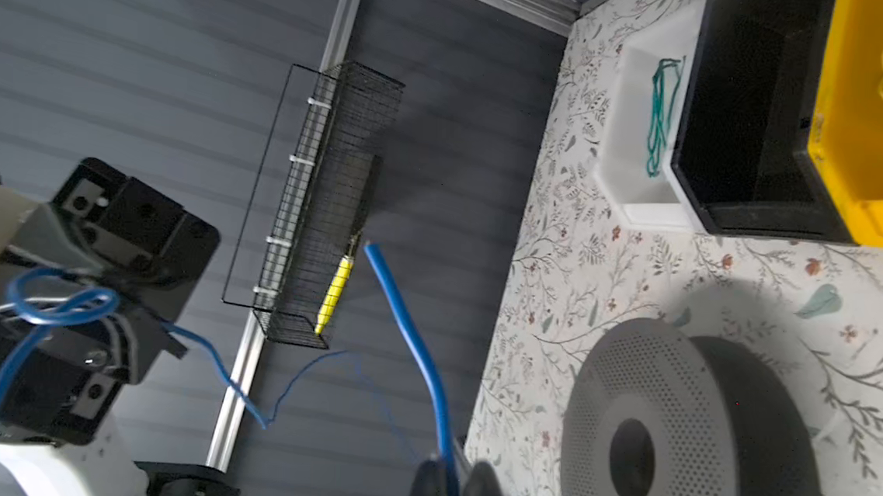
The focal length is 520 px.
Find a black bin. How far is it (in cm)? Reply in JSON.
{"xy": [742, 162], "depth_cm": 42.5}
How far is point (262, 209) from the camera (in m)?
0.829
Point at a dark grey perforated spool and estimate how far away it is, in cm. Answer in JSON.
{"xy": [658, 486], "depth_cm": 35.8}
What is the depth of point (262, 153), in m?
0.827
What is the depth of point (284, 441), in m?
0.847
